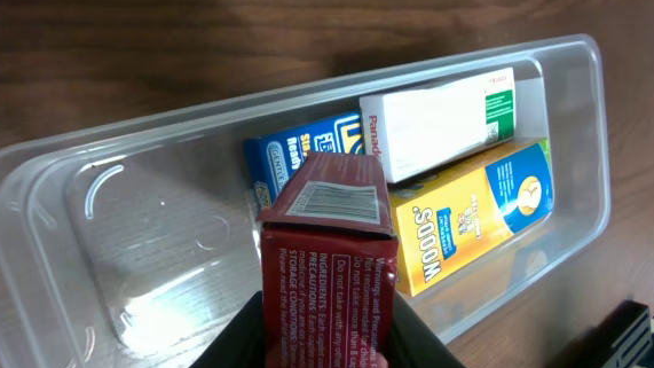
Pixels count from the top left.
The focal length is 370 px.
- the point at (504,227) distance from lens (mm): 247
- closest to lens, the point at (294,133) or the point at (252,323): point at (252,323)
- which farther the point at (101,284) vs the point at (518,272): point at (518,272)
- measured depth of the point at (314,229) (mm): 74
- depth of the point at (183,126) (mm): 205
